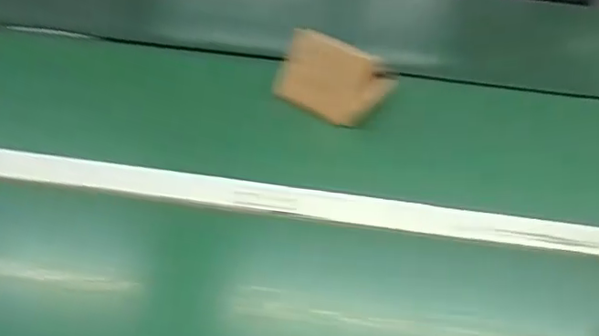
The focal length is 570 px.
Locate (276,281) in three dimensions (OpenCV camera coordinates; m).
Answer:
(-0.038, 0.184, 0.924)

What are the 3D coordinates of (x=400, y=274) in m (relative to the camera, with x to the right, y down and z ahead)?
(0.158, 0.167, 0.895)

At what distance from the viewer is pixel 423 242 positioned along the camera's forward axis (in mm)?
889

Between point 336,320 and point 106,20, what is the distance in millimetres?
1024

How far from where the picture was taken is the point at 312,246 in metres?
0.93

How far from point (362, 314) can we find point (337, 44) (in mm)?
447

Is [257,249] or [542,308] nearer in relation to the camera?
[542,308]

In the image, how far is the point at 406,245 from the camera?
89.8 centimetres

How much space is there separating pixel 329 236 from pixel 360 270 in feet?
0.24

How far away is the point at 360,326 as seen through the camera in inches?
33.79

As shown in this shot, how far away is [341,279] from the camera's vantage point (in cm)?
91.6

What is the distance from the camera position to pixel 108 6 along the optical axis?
1.47 m

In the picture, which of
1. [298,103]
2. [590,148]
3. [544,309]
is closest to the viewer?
[590,148]

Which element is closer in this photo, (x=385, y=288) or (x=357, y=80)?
(x=357, y=80)

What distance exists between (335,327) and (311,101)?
373mm

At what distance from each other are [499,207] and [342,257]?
302 millimetres

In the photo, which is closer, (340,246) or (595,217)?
(595,217)

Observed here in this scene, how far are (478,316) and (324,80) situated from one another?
0.42 meters

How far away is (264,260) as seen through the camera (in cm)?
93.0

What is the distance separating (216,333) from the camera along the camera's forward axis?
0.88 meters

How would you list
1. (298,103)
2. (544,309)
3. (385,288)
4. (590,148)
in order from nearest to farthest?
1. (590,148)
2. (298,103)
3. (544,309)
4. (385,288)

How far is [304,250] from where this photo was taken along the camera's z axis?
3.040 ft

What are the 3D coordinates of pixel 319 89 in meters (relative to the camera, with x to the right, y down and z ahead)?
(0.023, -0.092, 0.670)
